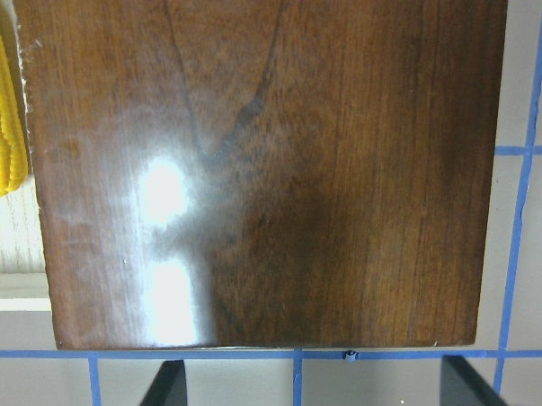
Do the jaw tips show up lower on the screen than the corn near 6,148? Yes.
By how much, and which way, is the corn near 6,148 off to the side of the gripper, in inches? Left 7.9 in.
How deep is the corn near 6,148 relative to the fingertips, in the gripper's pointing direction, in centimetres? 13.5 cm.
